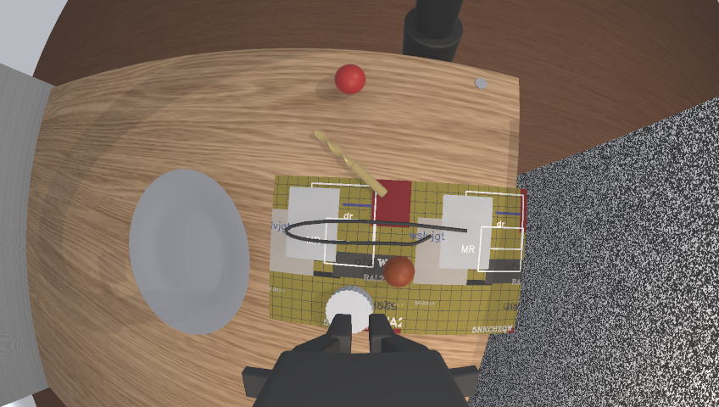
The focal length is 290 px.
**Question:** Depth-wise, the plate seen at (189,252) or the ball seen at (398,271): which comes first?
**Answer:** Looks like the ball.

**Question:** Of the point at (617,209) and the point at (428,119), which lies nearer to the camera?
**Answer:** The point at (428,119).

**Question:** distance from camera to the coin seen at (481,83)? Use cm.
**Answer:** Maybe 36.3 cm.

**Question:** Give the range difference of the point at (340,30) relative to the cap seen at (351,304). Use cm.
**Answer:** About 79.3 cm.

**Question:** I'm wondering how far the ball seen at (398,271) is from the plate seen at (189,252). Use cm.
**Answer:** Somewhere around 32.0 cm.

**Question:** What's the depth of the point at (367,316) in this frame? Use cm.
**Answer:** Depth: 33.6 cm.

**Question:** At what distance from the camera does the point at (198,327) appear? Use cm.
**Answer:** That's 36.4 cm.

